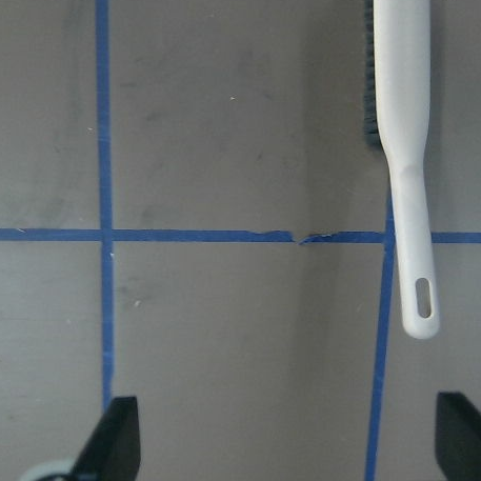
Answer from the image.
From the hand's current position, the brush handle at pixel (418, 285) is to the right.
